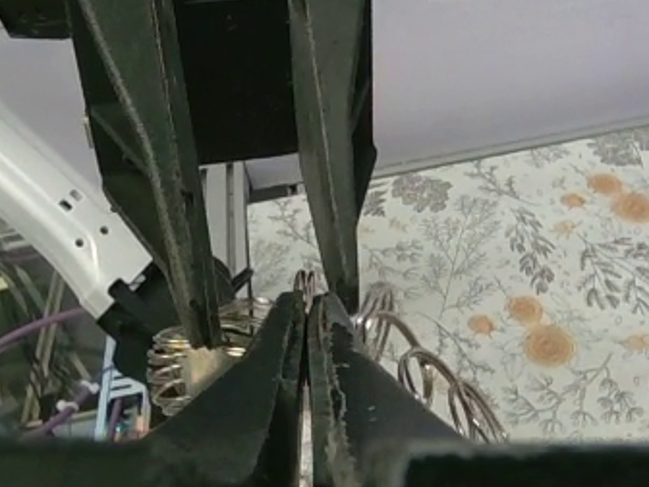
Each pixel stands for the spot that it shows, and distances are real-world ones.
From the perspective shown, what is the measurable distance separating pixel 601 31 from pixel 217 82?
666mm

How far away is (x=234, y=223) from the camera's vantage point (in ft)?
2.512

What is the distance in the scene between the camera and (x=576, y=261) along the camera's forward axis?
2.153ft

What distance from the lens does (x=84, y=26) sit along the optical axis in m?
0.186

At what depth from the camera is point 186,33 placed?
201 millimetres

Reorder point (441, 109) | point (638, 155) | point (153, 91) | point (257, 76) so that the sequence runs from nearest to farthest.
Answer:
point (153, 91)
point (257, 76)
point (638, 155)
point (441, 109)

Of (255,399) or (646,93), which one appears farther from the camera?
(646,93)

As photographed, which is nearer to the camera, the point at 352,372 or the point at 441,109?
the point at 352,372

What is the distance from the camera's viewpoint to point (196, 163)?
0.168 m

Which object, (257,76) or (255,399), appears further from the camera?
(257,76)

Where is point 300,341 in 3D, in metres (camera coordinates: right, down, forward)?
(-0.004, 0.015, 0.119)

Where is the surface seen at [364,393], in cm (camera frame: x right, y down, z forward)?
(0.5, 1.9, 9.5)

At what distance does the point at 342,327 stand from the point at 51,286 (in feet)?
2.267

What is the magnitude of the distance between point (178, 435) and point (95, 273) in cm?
43.0

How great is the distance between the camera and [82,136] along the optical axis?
0.805 meters

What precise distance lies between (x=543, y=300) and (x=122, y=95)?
1.728 ft

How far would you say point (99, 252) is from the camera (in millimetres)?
491

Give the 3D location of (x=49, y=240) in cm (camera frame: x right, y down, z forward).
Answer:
(-18.0, -0.2, 49.0)

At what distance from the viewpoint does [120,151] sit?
207mm

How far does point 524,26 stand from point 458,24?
0.068 meters

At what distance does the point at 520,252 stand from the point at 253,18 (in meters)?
0.515

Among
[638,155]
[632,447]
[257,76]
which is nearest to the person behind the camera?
[632,447]

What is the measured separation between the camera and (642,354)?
57.9 centimetres
